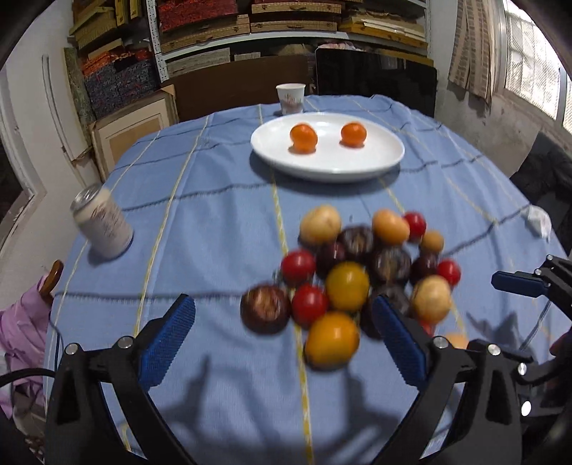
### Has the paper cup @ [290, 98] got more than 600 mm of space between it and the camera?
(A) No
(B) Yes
A

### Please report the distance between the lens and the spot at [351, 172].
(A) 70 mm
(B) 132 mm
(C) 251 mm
C

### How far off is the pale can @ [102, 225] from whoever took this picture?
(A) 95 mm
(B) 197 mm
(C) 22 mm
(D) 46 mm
B

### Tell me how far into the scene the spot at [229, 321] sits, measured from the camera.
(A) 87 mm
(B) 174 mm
B

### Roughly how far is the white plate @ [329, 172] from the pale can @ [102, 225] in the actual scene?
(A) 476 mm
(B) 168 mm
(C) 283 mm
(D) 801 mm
C

